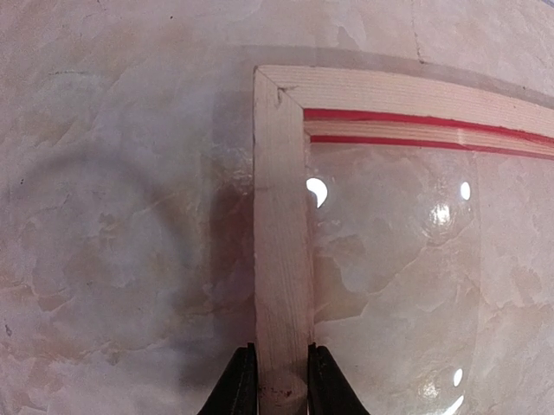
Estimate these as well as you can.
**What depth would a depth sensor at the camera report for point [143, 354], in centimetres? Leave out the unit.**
9.8

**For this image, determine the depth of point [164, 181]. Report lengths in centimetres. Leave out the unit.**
10.3

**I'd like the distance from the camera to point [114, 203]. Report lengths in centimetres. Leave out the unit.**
10.1

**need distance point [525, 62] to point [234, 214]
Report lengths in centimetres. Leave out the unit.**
18.3

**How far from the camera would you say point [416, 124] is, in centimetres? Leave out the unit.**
10.6

